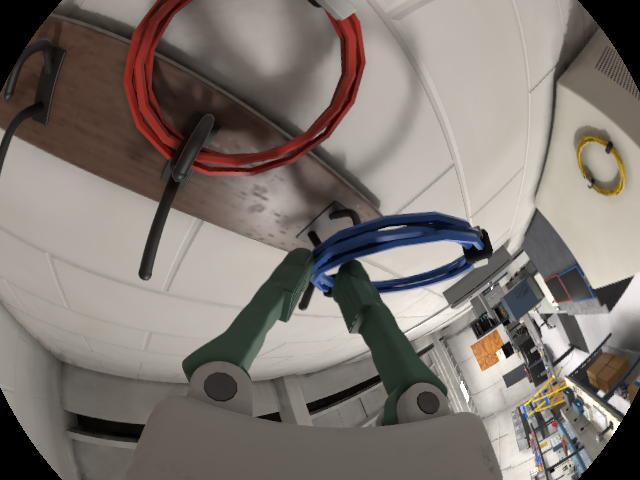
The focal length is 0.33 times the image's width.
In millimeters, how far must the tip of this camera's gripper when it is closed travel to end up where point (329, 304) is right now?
333

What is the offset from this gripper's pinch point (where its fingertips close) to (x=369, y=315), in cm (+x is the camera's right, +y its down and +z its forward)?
(2.2, 1.5, -3.8)

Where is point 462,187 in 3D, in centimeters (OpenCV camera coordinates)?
(22.8, -8.4, 27.9)

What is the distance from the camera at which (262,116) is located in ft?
0.419

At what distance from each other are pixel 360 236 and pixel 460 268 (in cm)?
10.7

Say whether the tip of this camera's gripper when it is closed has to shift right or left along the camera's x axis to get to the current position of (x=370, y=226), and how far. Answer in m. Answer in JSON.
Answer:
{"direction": "right", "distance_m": 0.022}

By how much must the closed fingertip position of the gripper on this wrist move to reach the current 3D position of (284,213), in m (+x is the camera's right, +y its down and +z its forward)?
(-0.034, -0.045, 0.055)

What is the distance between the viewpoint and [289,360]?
0.886m

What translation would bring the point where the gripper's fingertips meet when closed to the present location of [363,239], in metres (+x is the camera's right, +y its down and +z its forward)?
(0.018, -0.021, -0.037)

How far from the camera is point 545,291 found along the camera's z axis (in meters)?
0.915

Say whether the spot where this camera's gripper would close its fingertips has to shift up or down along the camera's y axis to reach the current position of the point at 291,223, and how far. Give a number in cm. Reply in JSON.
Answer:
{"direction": "up", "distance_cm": 3.7}

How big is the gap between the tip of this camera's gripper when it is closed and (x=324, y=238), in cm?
10.4

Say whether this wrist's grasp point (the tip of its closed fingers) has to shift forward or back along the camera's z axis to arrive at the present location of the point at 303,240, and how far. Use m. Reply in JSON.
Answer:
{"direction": "forward", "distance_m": 0.089}

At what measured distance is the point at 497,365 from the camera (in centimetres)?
489.5

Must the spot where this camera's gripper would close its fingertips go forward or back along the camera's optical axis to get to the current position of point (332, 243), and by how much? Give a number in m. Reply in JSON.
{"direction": "back", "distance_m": 0.022}

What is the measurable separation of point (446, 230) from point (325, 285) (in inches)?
4.45

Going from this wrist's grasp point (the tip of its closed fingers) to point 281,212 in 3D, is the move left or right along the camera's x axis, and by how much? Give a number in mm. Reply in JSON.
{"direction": "left", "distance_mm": 37}

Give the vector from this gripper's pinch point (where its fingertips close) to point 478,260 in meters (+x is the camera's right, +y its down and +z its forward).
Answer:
(0.097, -0.008, -0.028)

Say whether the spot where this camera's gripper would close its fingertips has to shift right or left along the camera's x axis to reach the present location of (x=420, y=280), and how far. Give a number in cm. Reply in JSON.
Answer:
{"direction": "right", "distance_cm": 9.4}

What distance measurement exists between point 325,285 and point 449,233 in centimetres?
11.4
